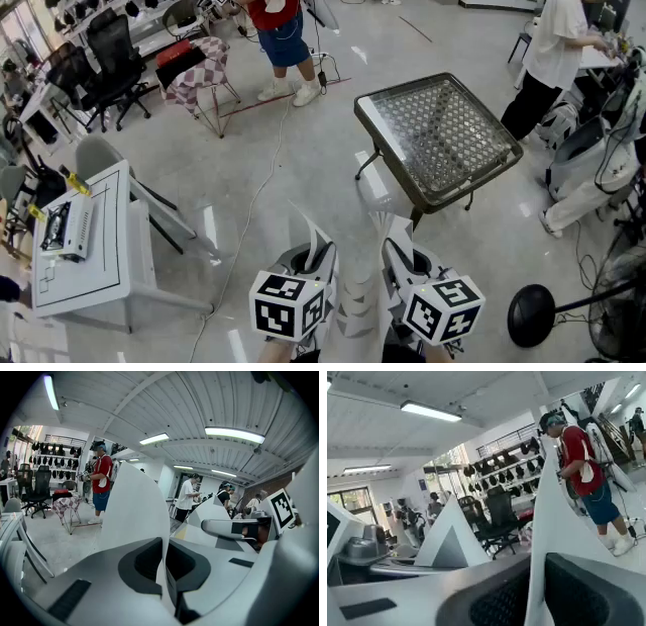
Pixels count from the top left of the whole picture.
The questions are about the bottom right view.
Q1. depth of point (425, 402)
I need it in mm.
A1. about 2796 millimetres

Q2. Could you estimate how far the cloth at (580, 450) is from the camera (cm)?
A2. about 126.7 centimetres

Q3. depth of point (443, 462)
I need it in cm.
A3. about 517.1 centimetres

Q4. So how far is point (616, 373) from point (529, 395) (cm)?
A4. about 224.3 centimetres

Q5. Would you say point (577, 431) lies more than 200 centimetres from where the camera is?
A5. no

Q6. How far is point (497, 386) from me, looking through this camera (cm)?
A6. about 283.3 centimetres

